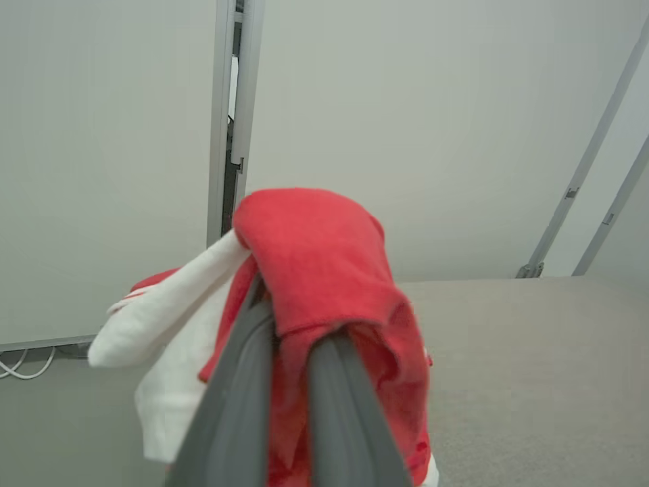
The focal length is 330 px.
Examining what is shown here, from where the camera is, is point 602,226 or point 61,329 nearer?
point 61,329

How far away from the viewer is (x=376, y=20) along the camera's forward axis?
61.7 centimetres

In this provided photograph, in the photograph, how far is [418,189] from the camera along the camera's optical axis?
863 mm

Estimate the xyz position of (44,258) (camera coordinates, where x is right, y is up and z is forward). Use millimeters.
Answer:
(-539, -30, 574)

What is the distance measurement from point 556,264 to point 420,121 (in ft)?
2.71

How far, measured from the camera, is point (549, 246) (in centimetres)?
120.6

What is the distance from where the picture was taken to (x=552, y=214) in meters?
1.13

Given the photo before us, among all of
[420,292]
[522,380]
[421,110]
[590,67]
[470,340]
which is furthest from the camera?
[590,67]

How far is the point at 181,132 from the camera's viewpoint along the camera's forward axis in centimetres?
57.9

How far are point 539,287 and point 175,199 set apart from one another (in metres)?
0.75

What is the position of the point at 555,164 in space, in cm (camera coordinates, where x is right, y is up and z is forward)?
(67.7, 23.2, 101.4)

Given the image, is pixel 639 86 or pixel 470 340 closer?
pixel 470 340

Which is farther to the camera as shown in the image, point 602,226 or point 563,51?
point 602,226

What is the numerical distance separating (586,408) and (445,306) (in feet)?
0.70

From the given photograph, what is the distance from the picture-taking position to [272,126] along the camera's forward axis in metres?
0.64

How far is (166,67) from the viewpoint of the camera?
1.710 feet

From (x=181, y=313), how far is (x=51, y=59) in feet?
1.94

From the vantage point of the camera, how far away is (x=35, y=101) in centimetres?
46.2

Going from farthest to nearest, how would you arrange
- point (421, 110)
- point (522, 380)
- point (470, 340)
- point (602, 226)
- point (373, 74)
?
1. point (602, 226)
2. point (421, 110)
3. point (373, 74)
4. point (470, 340)
5. point (522, 380)

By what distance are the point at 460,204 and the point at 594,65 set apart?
1.593 ft

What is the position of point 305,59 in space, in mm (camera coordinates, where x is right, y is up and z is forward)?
(-35, 342, 603)

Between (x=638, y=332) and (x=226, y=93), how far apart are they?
2.721ft

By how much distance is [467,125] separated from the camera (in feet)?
2.69
